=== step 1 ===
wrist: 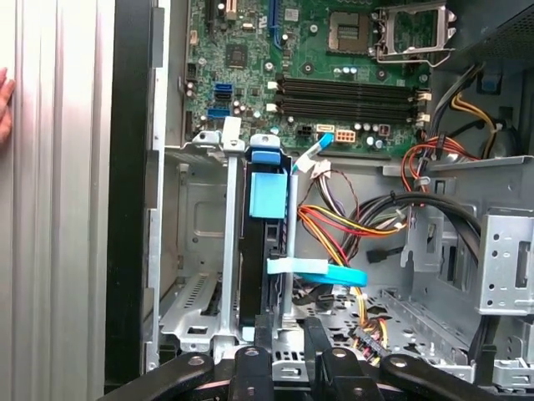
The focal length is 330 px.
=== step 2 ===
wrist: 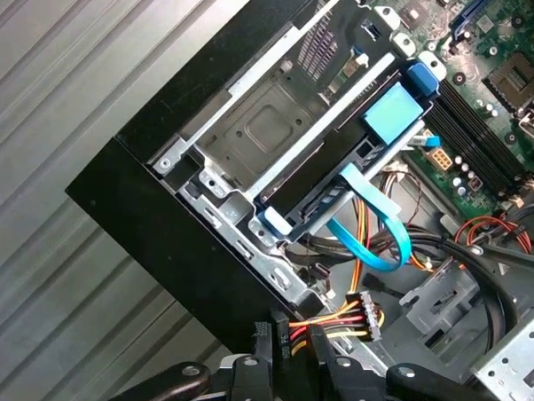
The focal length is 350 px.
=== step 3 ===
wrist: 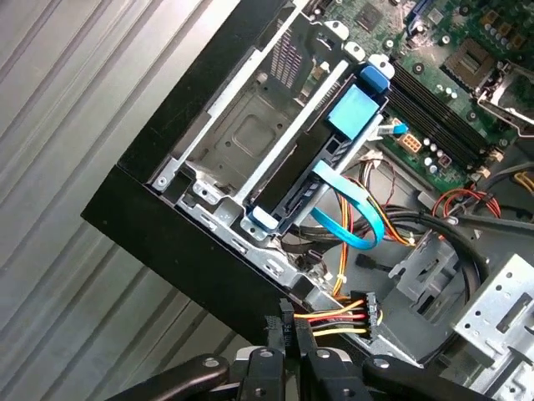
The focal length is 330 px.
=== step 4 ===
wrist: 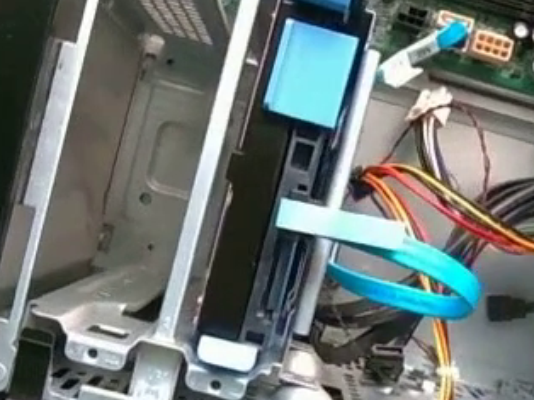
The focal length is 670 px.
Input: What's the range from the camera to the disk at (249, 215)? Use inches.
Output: Around 7.7 inches.
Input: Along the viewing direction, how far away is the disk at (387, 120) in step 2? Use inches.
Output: About 7.2 inches.
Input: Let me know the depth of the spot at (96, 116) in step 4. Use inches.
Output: 11.4 inches or so.
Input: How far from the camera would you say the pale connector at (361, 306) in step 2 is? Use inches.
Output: Close to 6.9 inches.
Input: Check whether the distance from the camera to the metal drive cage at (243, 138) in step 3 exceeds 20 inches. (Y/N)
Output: N.
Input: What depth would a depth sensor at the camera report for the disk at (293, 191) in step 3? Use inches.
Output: 8.0 inches.
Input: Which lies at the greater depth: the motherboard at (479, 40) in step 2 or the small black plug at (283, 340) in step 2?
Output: The farther one is the motherboard.
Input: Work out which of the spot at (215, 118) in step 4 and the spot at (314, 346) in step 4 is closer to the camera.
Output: The nearer one is the spot at (215, 118) in step 4.
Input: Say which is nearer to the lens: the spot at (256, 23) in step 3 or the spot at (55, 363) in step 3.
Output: Going with the spot at (256, 23) in step 3.
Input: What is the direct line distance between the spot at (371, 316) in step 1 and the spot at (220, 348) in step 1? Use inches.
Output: The distance is about 6.2 inches.
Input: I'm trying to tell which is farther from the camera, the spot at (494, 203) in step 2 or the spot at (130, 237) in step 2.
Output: The spot at (494, 203) in step 2, it's more distant.
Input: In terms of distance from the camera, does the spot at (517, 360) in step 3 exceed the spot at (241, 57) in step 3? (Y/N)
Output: Y.
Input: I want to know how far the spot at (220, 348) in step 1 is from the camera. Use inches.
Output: Roughly 7.9 inches.
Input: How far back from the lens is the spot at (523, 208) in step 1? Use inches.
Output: I'd say 8.2 inches.
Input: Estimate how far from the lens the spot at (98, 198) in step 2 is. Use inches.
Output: Close to 6.4 inches.
